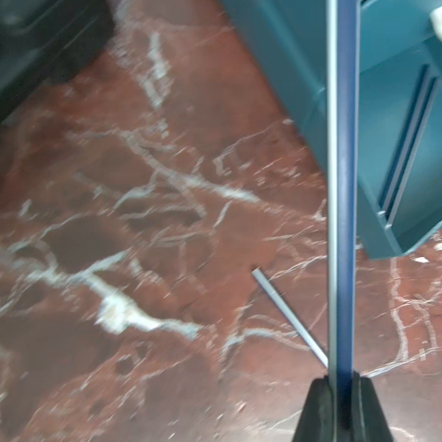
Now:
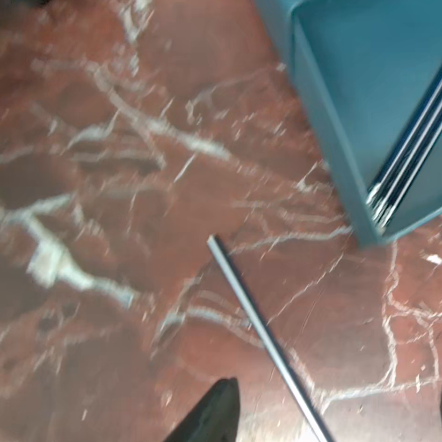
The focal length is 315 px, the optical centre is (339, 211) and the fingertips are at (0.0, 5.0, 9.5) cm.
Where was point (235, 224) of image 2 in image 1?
[270, 255]
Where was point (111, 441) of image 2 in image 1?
out of view
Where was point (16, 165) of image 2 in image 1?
[68, 230]
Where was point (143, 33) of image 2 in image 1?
[166, 100]
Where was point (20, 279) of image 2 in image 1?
[91, 332]
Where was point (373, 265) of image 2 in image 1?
[380, 271]
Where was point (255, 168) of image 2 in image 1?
[280, 207]
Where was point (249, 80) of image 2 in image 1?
[264, 134]
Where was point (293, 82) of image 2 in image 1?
[302, 134]
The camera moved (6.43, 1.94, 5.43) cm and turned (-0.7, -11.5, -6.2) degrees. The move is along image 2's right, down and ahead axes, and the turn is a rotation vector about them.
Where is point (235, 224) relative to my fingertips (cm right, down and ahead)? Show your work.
Match in image 1: (270, 255)
Lens distortion: small
With the camera's turn undone = (270, 255) rotated by (0.7, 11.5, 6.2) degrees = (330, 246)
Disparity in x = 330 - 235 = 95 px
Pixels from centre = 330 - 339 = -9 px
Depth = (focal length * move right - pixels from centre * move ahead) / disparity = (315 * 6.43 - (-9) * 5.43) / 95 = (2025.45 - (-48.87)) / 95 = 2074.32 / 95 = 21.8 cm
Right of the camera = (x - centre x) * depth / focal length = (235 - 339) * 21.8 / 315 = -7.2 cm
Down from the camera = (y - centre y) * depth / focal length = (224 - 211) * 21.8 / 315 = 0.9 cm
From the fingertips = (right, down, depth) - fingertips = (-7.2, 0.9, 21.8) - (0.0, 5.0, 9.5) = (-7.2, -4.1, 12.3) cm
Between the fingers? no
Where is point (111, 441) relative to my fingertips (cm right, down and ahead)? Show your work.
Match in image 1: out of view, so can't triangulate
Depth: about 18.2 cm
Right of the camera: about -13.3 cm
Down from the camera: about 12.5 cm
From the fingertips = (right, down, depth) - fingertips = (-13.3, 12.5, 18.2) - (0.0, 5.0, 9.5) = (-13.3, 7.5, 8.7) cm
Between the fingers? no
